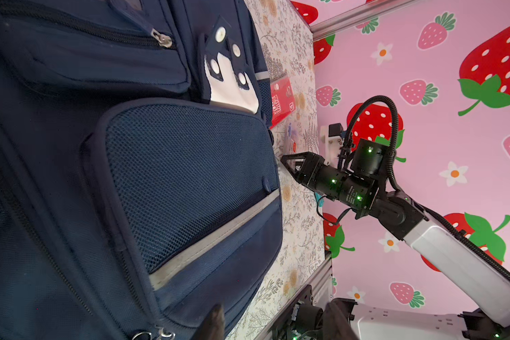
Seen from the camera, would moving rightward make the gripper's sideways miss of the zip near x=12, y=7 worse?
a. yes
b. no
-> a. yes
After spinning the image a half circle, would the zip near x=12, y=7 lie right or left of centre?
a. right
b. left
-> a. right
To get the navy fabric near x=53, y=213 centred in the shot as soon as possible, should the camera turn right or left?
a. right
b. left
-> b. left
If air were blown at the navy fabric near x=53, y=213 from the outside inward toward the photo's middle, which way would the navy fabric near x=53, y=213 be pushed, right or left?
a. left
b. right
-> b. right
